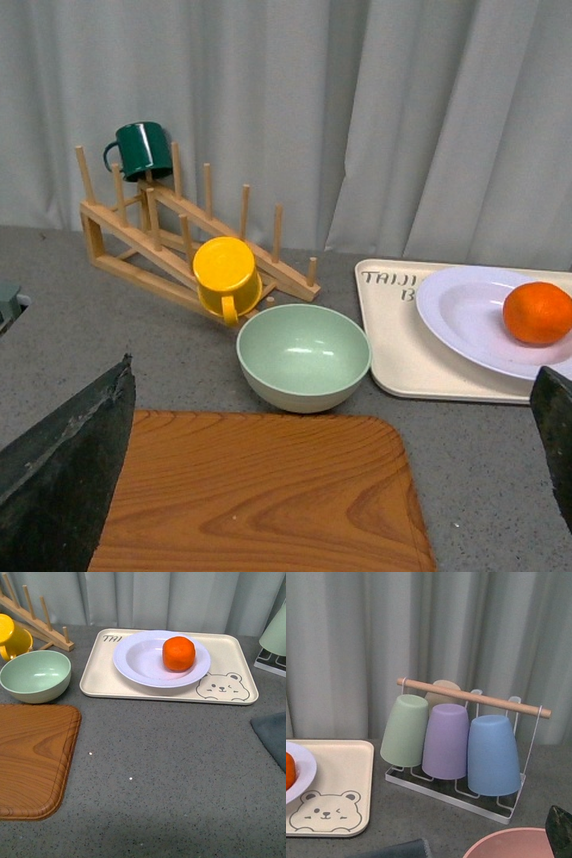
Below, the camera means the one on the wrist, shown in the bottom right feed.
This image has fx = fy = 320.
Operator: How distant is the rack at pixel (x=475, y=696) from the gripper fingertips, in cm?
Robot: That's about 44.3 centimeters.
